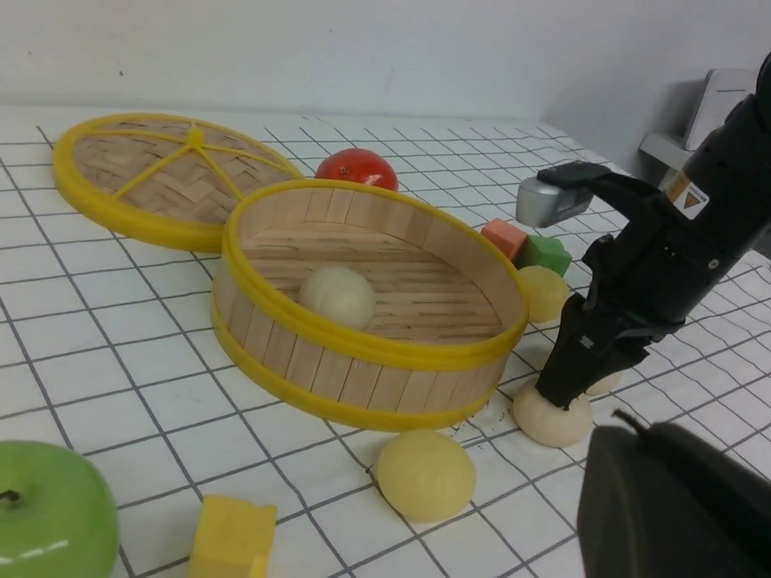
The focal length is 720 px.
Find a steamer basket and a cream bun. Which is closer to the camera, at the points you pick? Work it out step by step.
Steamer basket: at (357, 352), depth ≈ 42.4 cm
Cream bun: at (550, 421), depth ≈ 47.8 cm
Comparison: 42.4 < 47.8
Closer: steamer basket
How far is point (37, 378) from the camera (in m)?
0.411
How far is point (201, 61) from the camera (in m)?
0.774
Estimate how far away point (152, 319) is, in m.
0.483
